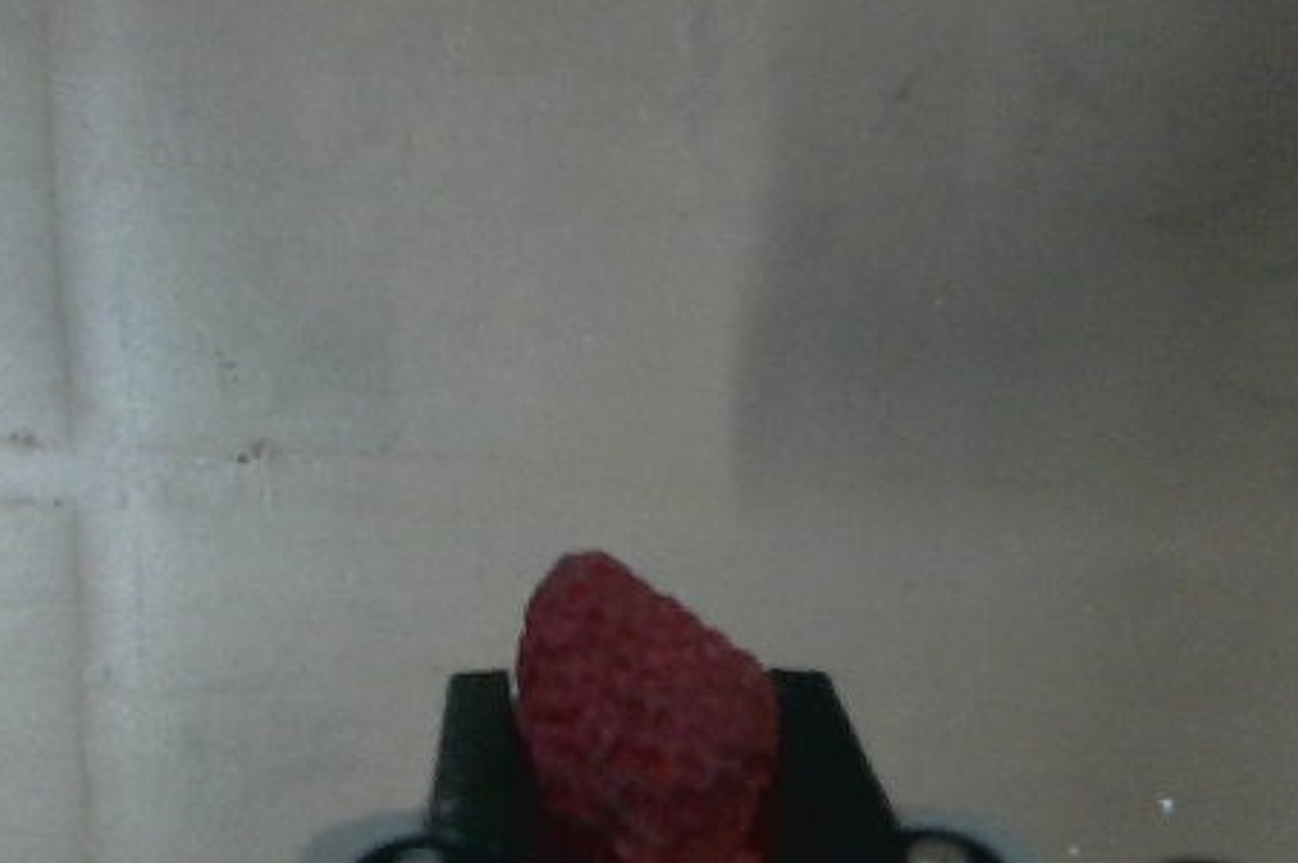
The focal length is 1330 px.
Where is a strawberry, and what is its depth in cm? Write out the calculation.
Pixel: (644, 712)
Opposite edges: (527, 752), (776, 752)
Size in pixels = 776 - 527 = 249 px
Real size: about 2.6 cm
Distance from the camera = focal length * real size / size in pixels = 1330 * 2.6 / 249 = 13.9 cm
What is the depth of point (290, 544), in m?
0.22
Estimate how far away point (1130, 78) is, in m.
0.20
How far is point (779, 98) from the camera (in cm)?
19.8
